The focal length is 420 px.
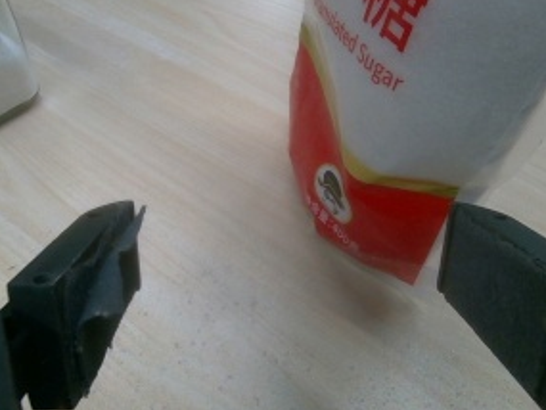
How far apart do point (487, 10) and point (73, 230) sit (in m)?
0.092

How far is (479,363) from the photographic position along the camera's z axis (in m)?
0.153

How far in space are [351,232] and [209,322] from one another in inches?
2.42

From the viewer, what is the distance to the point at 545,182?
215 mm

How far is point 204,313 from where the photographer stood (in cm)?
15.7

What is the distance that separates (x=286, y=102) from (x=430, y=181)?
0.462 feet

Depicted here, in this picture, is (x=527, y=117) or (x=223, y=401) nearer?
(x=527, y=117)

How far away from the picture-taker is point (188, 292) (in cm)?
16.1

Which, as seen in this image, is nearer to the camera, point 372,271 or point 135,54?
point 372,271

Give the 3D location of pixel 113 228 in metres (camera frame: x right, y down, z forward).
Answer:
(-0.032, 0.005, 0.082)

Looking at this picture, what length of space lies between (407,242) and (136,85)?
184mm

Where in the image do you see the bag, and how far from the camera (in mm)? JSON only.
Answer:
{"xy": [420, 81], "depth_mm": 100}

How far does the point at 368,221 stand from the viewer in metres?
0.139

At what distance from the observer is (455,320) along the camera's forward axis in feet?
0.534

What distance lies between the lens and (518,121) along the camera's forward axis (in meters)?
0.095

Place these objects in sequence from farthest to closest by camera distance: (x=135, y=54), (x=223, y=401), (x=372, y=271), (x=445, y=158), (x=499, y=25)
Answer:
(x=135, y=54)
(x=372, y=271)
(x=223, y=401)
(x=445, y=158)
(x=499, y=25)

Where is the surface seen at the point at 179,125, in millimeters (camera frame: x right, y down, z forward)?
(-51, -43, 223)

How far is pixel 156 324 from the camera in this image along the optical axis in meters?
0.152
